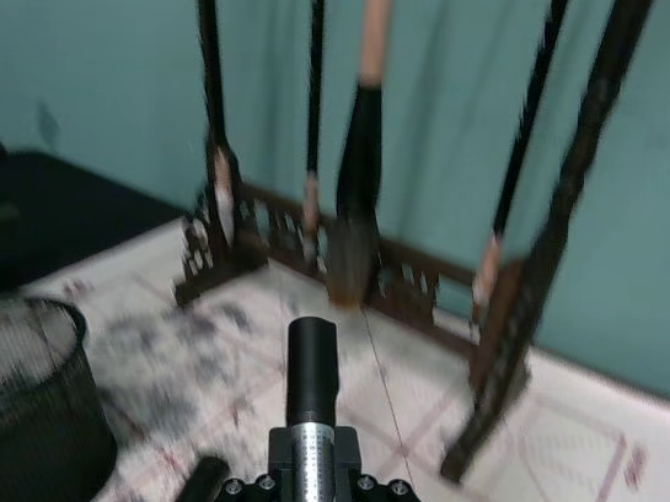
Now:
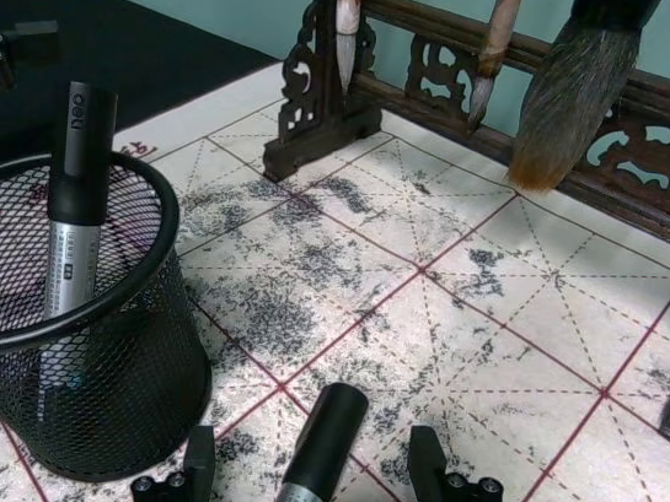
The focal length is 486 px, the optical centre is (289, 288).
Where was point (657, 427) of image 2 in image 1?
[438, 470]
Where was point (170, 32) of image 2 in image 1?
[111, 192]
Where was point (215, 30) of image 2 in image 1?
[148, 190]
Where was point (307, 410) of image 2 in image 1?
[187, 478]
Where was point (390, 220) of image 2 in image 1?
[265, 335]
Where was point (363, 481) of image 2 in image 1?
out of view
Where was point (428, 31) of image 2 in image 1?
[274, 207]
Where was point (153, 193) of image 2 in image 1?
[71, 319]
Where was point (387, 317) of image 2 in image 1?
[254, 406]
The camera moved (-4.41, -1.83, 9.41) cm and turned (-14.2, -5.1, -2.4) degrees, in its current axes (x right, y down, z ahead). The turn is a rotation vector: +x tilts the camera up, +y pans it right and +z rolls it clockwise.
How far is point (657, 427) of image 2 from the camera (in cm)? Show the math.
Match in image 1: (438, 470)
Lens distortion: small
Corrected for the turn = (438, 470) rotated by (14.2, 5.1, 2.4) degrees = (471, 352)
Disparity in x = 471 − 657 = -186 px
Pixels from centre = 471 − 289 = 182 px
Depth = (focal length × move right − pixels from centre × move ahead) / disparity = (486 × (-4.41) − 182 × 9.41) / (-186) = (-2143.26 − 1712.62) / (-186) = -3855.88 / (-186) = 20.7 cm
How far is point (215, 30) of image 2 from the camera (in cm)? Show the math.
Match in image 1: (148, 190)
Lens distortion: small
Corrected for the turn = (148, 190) rotated by (14.2, 5.1, 2.4) degrees = (191, 53)
Disparity in x = 191 − 215 = -24 px
Pixels from centre = 191 − 289 = -98 px
Depth = (focal length × move right − pixels from centre × move ahead) / disparity = (486 × (-4.41) − (-98) × 9.41) / (-24) = (-2143.26 − (-922.18)) / (-24) = -1221.08 / (-24) = 50.9 cm
